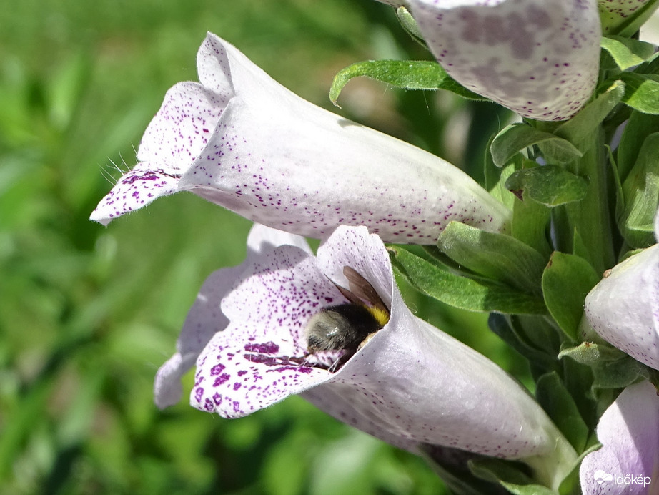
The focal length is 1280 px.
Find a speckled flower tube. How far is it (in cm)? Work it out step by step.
Pixel: (291, 162)
Opposite edges: (149, 128), (509, 214)
Apparent span = √((509 − 149)² + (214 − 128)²) = 370 px
Physical span ≈ 4.6 cm
Depth = focal length × physical span ÷ apparent span = 1280 × 4.6 ÷ 370 = 15.9 cm
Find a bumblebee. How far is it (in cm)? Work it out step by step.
Pixel: (348, 318)
Opposite edges: (310, 352), (375, 291)
Apparent span = √((375 − 310)² + (352 − 291)²) = 89 px
Physical span ≈ 1.2 cm
Depth = focal length × physical span ÷ apparent span = 1280 × 1.2 ÷ 89 = 17.3 cm
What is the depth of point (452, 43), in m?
0.135
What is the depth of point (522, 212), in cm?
16.2
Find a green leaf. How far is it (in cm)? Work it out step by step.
Pixel: (463, 288)
Opposite edges: (394, 265), (543, 312)
Apparent span = √((543 − 394)² + (312 − 265)²) = 156 px
Physical span ≈ 2.0 cm
Depth = focal length × physical span ÷ apparent span = 1280 × 2.0 ÷ 156 = 16.4 cm
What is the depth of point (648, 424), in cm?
16.2
